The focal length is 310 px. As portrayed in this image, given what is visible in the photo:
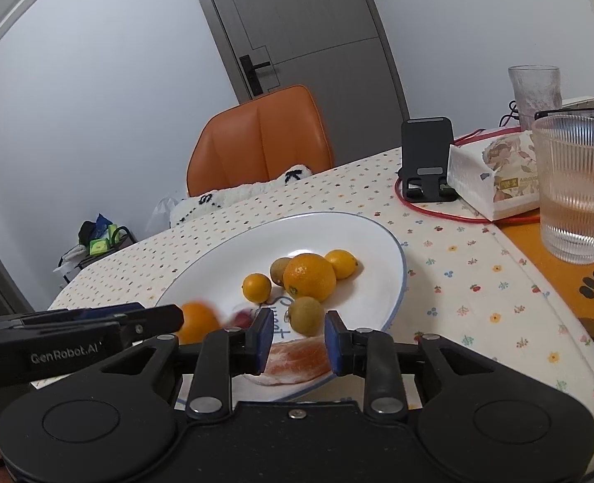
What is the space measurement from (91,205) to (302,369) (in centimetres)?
213.8

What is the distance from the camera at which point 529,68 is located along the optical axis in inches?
10.06

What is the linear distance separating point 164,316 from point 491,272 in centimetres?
22.3

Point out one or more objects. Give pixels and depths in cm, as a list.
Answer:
- pink peeled segment (295, 358): 16.4 cm

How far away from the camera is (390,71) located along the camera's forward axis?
4.846ft

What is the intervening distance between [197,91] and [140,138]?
441mm

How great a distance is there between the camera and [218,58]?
55.93 inches

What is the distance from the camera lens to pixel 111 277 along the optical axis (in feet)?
1.51

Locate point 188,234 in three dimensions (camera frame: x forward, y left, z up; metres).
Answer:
(0.493, 0.181, 0.012)

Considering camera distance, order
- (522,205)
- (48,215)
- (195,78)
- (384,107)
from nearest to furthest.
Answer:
(522,205) → (195,78) → (384,107) → (48,215)

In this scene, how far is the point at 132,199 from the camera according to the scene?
5.776ft

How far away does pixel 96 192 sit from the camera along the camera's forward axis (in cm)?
171.1

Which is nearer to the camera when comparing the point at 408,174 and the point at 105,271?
the point at 408,174

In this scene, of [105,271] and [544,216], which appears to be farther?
[105,271]

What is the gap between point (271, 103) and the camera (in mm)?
772

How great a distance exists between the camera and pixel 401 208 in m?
0.32

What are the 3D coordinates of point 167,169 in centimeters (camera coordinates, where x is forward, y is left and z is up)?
(169.6, 77.1, 42.9)

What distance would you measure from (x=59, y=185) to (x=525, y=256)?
2.38m
